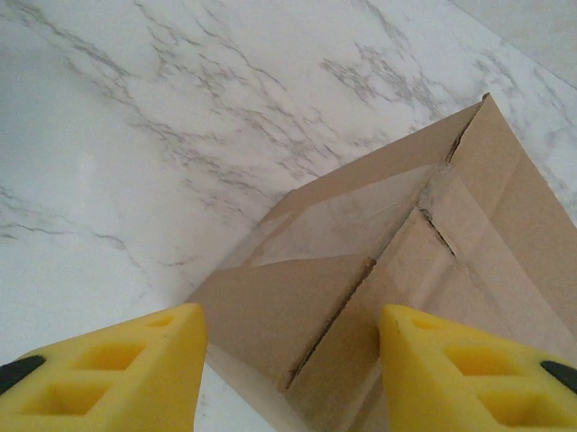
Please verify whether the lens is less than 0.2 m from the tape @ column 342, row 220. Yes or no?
yes
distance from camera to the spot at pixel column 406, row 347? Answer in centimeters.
7.2 cm
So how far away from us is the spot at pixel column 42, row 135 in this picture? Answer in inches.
8.0 in
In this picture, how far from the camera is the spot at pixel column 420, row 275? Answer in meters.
0.101 m
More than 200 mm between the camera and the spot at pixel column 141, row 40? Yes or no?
yes
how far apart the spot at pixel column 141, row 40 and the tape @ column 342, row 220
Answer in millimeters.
200 mm
